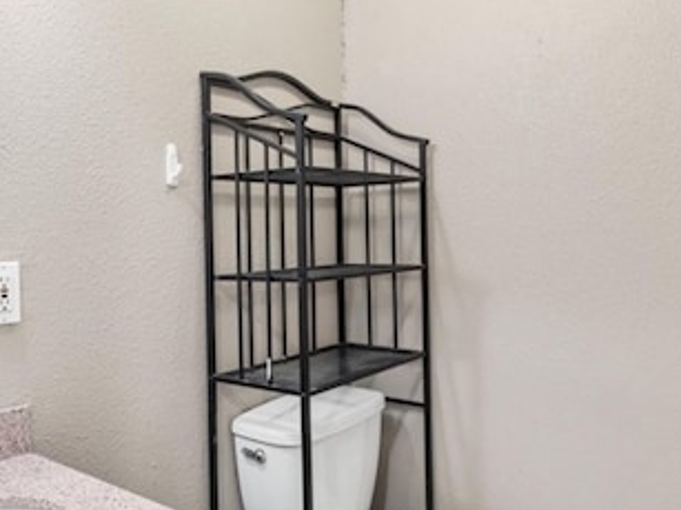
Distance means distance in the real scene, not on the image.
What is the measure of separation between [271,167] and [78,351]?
75 cm

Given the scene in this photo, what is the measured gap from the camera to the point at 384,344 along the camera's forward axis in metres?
2.08

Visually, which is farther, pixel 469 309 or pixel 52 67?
pixel 469 309

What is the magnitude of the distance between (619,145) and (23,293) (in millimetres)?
1460

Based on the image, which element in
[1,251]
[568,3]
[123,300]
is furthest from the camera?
[568,3]

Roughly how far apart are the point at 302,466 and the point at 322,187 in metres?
0.89

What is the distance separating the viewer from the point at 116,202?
136 cm

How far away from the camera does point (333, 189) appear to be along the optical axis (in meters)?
2.12

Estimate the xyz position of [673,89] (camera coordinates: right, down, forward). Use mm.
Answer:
(774, -399, 1689)

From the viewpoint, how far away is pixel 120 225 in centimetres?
137

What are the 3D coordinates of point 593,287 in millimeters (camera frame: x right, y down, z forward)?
(627, 78, 1793)

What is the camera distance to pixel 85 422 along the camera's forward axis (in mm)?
1306

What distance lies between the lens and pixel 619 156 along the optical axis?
175 cm

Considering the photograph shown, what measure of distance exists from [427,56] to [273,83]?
48 cm

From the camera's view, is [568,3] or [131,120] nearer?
[131,120]

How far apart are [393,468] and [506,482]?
34cm

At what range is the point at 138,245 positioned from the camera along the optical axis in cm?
142

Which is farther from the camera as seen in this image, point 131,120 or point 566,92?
point 566,92

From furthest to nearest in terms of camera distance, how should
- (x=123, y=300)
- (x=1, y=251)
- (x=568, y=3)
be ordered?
(x=568, y=3), (x=123, y=300), (x=1, y=251)

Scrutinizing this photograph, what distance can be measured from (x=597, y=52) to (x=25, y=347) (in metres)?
1.55

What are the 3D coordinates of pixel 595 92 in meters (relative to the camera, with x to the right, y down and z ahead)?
(0.63, -0.42, 1.77)

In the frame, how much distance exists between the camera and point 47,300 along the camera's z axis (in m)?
1.22

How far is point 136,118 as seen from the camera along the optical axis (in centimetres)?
141
